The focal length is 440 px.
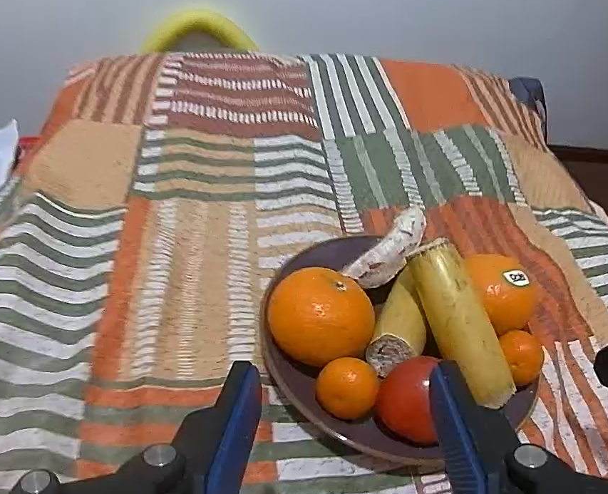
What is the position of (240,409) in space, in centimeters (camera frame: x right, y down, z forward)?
(-1.6, 3.8, 9.8)

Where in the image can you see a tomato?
(408,398)

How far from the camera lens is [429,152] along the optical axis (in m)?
0.466

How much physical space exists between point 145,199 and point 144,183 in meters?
0.026

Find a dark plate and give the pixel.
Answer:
(306, 412)

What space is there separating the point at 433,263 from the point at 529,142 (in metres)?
0.387

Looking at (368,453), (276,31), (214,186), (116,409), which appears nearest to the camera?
(368,453)

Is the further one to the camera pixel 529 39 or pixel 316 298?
pixel 529 39

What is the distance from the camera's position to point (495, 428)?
0.083 m

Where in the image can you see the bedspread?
[176, 257]

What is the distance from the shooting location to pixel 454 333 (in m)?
0.236

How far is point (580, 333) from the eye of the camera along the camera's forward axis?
298 millimetres

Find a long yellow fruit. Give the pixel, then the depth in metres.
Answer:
(460, 325), 0.235 metres

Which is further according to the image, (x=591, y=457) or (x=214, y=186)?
(x=214, y=186)

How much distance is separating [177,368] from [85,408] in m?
0.065

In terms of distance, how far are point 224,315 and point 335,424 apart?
11.2 cm

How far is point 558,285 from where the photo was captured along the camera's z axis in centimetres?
32.6

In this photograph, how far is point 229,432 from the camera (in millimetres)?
89

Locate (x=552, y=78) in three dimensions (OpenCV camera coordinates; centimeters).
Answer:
(96.1, -67.8, 143.8)

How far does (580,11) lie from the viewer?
4.040ft

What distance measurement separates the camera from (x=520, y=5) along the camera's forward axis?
121.6 cm
